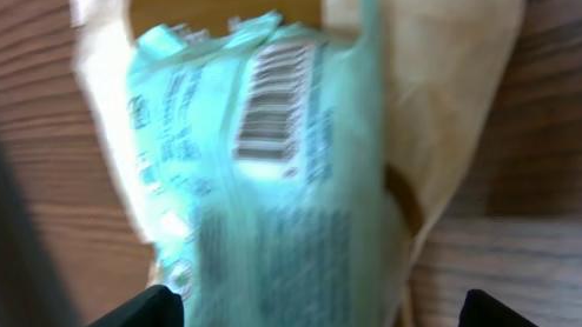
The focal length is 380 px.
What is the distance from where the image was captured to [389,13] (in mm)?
100

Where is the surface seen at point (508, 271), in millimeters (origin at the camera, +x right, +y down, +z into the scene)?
(65, 32, 109)

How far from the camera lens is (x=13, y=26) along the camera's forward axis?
19.5 centimetres

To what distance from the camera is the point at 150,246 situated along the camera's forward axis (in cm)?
20.0

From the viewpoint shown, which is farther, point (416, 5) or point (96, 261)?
point (96, 261)

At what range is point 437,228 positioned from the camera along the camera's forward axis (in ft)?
0.382

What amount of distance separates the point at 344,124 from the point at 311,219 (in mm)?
24

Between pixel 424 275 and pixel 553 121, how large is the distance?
0.062 metres

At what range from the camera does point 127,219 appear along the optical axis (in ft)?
0.663

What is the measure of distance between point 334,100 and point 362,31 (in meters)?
0.025

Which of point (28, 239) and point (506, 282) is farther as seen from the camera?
point (28, 239)

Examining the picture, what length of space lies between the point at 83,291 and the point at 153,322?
8.17 inches

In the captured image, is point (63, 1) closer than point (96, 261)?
Yes

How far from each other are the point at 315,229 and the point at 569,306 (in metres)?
0.079

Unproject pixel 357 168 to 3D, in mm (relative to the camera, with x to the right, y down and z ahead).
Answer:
(16, 1, 92)

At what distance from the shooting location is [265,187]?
97 millimetres

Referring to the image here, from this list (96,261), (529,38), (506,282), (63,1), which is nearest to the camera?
(529,38)

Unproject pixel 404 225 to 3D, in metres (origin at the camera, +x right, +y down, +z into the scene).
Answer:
(0.034, 0.018, 0.111)

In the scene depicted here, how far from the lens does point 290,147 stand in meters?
0.093

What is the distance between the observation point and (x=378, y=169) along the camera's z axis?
0.093 metres

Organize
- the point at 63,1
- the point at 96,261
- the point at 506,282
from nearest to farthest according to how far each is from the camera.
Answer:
the point at 506,282 → the point at 63,1 → the point at 96,261

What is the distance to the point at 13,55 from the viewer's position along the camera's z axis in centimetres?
20.4

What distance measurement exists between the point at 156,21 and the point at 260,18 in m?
0.047
